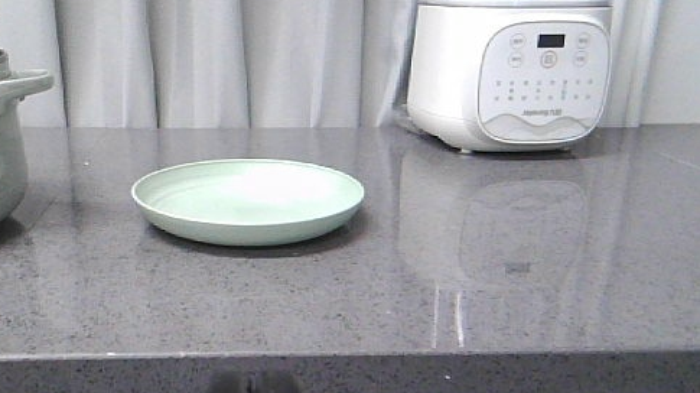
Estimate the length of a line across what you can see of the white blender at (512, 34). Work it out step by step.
True size: about 21.3 cm
Opposite edges: (416, 30), (607, 38)
Apparent size = sqrt((607 - 416)^2 + (38 - 30)^2) = 191 px
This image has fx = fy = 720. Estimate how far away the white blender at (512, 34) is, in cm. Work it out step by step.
Depth = focal length * true size / apparent size = 720 * 21.3 / 191 = 80.3 cm
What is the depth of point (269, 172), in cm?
69.0
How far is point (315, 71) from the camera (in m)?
0.99
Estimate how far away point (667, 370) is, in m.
0.42
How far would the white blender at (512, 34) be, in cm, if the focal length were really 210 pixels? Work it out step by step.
Depth = focal length * true size / apparent size = 210 * 21.3 / 191 = 23.4 cm
